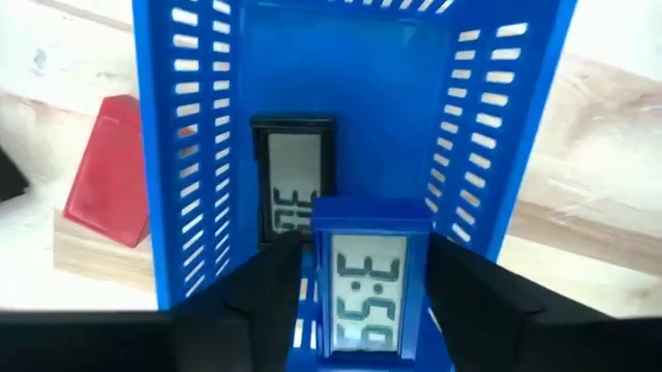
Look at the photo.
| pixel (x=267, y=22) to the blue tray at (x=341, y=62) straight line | 3 cm |
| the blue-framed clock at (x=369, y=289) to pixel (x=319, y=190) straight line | 6 cm |
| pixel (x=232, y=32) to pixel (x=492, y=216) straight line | 12 cm |
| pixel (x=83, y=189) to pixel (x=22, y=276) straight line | 8 cm |
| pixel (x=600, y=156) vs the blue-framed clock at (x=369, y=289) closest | The blue-framed clock at (x=369, y=289) |
